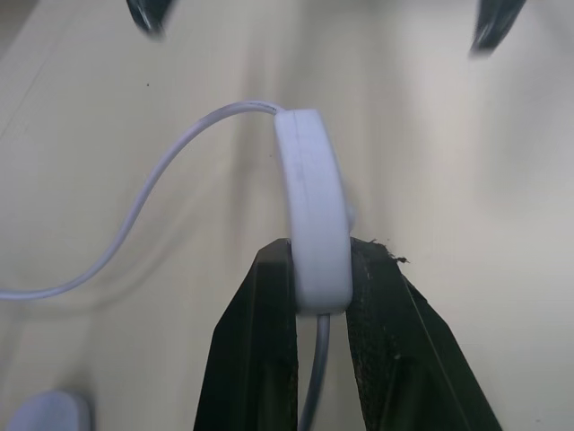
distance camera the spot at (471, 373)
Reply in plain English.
The estimated depth of the spot at (471, 373) from the camera is 60 mm.
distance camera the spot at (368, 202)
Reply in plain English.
The estimated depth of the spot at (368, 202) from the camera is 156 mm.
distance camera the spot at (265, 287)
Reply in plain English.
The estimated depth of the spot at (265, 287) from the camera is 71 mm.
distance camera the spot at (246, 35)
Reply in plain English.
The estimated depth of the spot at (246, 35) from the camera is 233 mm.
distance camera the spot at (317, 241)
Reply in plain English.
The estimated depth of the spot at (317, 241) from the camera is 77 mm.
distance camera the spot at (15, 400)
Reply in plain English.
The estimated depth of the spot at (15, 400) from the camera is 162 mm.
